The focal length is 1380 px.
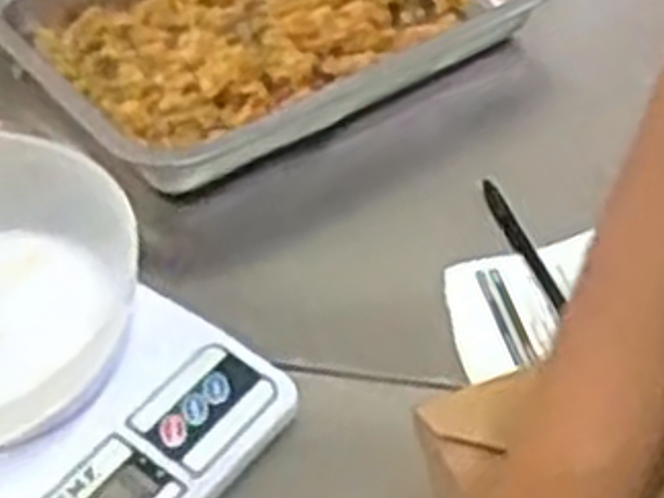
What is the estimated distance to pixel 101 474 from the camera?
2.090ft

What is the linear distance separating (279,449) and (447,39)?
0.935 ft

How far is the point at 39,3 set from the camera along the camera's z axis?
837 mm

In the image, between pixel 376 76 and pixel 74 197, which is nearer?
pixel 74 197

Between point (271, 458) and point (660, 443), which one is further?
point (271, 458)

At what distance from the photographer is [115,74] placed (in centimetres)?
82.2

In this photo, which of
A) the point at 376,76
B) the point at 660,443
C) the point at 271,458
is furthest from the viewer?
the point at 376,76

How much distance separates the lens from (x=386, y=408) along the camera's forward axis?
0.679 m

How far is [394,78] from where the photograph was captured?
31.73 inches

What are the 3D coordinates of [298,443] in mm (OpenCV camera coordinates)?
(-14, 89, 657)

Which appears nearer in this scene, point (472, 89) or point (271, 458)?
point (271, 458)

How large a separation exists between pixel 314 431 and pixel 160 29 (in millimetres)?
309

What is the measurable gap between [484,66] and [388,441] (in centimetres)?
30.3

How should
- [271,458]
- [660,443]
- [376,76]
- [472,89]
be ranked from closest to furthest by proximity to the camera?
[660,443] < [271,458] < [376,76] < [472,89]

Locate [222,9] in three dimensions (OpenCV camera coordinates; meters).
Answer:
(-0.068, -0.151, 0.878)

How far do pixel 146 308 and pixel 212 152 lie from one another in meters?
0.106

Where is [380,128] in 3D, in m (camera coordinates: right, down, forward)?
(0.029, -0.074, 0.844)

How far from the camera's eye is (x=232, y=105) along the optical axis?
797 millimetres

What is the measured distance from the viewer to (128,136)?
2.513 feet

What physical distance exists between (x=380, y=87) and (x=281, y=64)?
63 mm

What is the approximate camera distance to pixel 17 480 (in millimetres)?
629

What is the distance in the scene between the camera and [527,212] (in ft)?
2.886

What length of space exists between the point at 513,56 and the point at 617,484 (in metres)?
0.475
